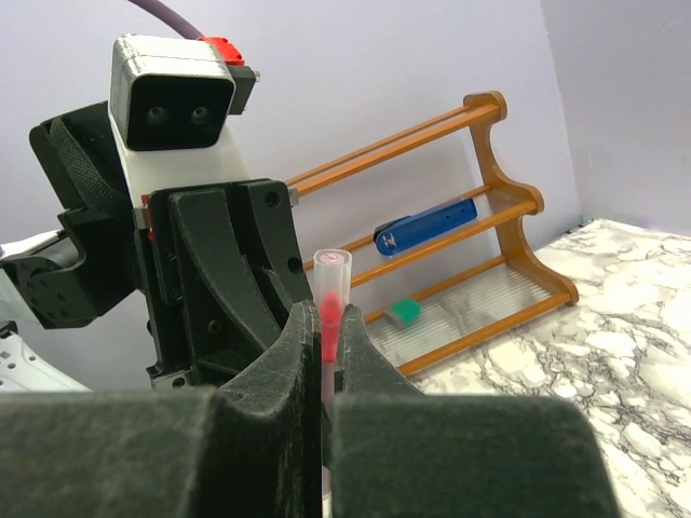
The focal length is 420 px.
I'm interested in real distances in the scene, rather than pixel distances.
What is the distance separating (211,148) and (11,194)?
0.58 metres

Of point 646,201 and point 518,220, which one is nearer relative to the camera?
point 518,220

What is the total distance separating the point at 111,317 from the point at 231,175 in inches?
23.55

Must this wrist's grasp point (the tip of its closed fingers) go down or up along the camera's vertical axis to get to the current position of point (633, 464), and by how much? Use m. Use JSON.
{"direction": "down", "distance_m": 0.165}

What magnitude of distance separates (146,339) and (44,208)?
0.25 meters

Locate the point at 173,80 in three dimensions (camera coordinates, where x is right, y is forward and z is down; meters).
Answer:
(-0.065, 0.157, -0.068)

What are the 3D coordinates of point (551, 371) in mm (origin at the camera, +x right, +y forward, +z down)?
(248, 516, 135)

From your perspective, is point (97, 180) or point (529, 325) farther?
point (529, 325)

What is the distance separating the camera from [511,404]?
0.03m

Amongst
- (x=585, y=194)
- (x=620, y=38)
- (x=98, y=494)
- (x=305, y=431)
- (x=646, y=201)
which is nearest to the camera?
(x=98, y=494)

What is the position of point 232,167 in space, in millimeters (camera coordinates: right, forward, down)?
(-56, 204, -46)

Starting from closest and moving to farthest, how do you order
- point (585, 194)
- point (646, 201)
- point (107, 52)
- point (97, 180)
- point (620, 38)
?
point (97, 180), point (107, 52), point (620, 38), point (646, 201), point (585, 194)

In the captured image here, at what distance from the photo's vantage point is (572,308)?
60.4 cm

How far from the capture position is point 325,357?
0.15 m

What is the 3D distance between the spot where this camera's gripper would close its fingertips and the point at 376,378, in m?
0.07

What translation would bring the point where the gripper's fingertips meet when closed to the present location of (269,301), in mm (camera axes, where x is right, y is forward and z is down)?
(-29, 35, -2)

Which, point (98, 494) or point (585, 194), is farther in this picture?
point (585, 194)

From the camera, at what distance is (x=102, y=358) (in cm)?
69.7

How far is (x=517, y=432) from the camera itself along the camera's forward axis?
0.104ft

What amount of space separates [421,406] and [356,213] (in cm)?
69.4

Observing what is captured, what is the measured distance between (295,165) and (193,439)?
67.5 cm

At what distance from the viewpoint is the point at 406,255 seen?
585 millimetres

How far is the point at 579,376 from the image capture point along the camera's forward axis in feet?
1.62

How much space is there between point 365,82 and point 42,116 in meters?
0.47

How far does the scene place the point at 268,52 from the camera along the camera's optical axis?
2.073ft

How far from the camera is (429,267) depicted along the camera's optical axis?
766 millimetres

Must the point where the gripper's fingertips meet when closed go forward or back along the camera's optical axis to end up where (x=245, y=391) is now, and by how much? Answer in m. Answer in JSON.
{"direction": "back", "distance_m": 0.072}
